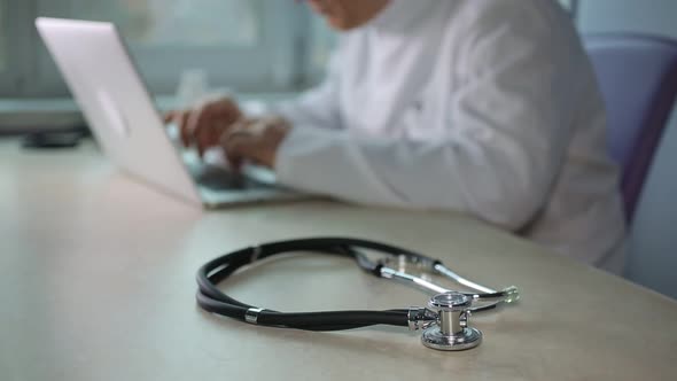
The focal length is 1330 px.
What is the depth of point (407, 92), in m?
1.657
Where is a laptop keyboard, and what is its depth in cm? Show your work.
Position in the image: (222, 178)
Opposite edges: (188, 170), (266, 186)
Apparent size = √((266 − 188)² + (186 − 170)²) = 80 px
Real size ≈ 9.1 cm
Distance = focal length × real size ÷ apparent size = 1330 × 9.1 ÷ 80 = 151.3 cm
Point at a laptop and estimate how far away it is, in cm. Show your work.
Position in the image: (144, 123)
Opposite edges: (36, 22), (249, 203)
Apparent size = √((249 − 36)² + (203 − 22)²) = 280 px
Real size ≈ 30.2 cm
Distance = focal length × real size ÷ apparent size = 1330 × 30.2 ÷ 280 = 143.4 cm
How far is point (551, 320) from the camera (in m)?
1.022
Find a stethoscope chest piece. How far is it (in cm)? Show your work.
Position in the image: (451, 324)
Opposite edges: (451, 293), (452, 350)
Apparent size = √((452 − 451)² + (350 − 293)²) = 57 px
Real size ≈ 4.2 cm
Distance = focal length × real size ÷ apparent size = 1330 × 4.2 ÷ 57 = 98.0 cm
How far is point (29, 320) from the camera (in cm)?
102.0
